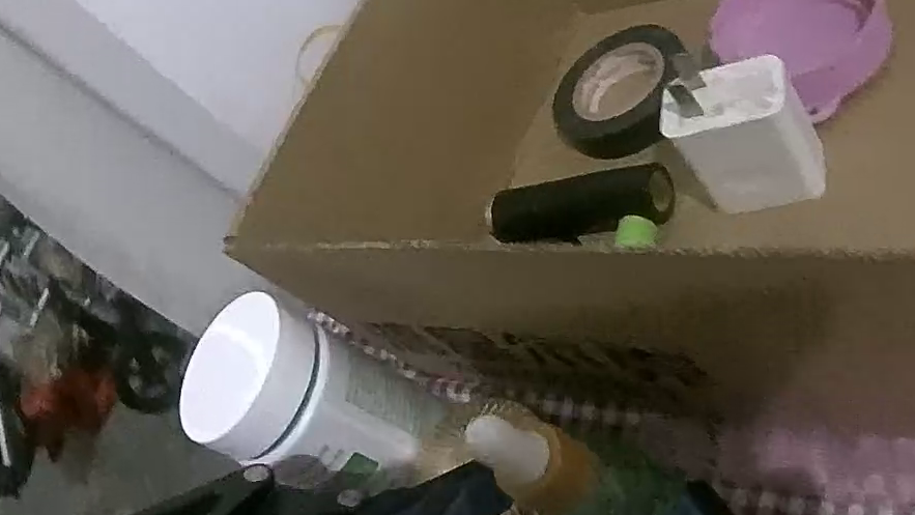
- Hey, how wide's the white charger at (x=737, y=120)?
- 4.3 cm
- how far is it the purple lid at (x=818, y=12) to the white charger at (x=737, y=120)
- 9.4 cm
